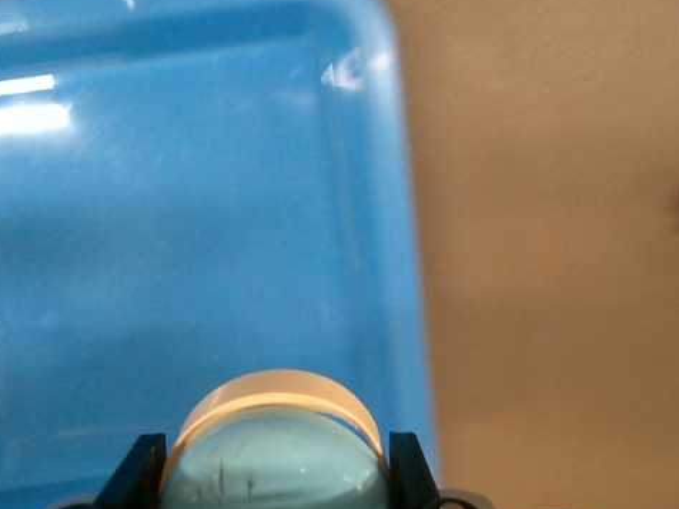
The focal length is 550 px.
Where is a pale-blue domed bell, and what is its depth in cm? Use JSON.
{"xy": [277, 479], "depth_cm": 12.5}
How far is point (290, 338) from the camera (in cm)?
25.8
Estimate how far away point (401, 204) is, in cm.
21.9
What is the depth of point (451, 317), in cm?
26.3
